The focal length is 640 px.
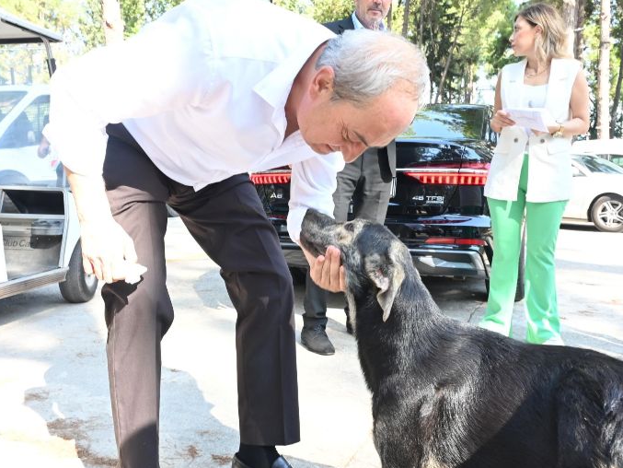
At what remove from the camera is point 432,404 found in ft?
7.50

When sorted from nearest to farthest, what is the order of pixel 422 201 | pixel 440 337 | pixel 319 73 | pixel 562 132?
1. pixel 319 73
2. pixel 440 337
3. pixel 562 132
4. pixel 422 201

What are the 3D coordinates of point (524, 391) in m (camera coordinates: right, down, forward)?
(0.72, 0.53, 2.20)

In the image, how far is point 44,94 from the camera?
243 inches

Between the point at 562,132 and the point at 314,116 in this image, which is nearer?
the point at 314,116

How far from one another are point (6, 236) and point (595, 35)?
39901mm

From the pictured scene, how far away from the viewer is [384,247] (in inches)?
102

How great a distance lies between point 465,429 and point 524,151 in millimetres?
2764

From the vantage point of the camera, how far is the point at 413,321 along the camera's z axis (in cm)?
245

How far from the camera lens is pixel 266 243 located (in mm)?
2647

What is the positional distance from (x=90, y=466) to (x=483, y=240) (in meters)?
3.75

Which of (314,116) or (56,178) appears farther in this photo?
(56,178)

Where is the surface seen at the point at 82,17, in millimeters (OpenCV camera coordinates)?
(-12307, -11594, 33615)

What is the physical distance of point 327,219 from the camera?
9.11 feet

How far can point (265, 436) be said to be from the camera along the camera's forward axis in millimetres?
2686

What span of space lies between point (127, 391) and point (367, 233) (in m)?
1.15

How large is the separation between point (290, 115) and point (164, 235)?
75 centimetres

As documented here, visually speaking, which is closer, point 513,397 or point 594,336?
point 513,397

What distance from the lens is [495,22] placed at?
34249 millimetres

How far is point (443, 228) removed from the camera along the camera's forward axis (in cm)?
544

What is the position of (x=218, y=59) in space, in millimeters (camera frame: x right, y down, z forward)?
(-286, -536, 1947)

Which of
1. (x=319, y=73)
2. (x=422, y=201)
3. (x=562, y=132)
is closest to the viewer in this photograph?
(x=319, y=73)

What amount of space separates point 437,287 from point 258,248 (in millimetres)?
4589
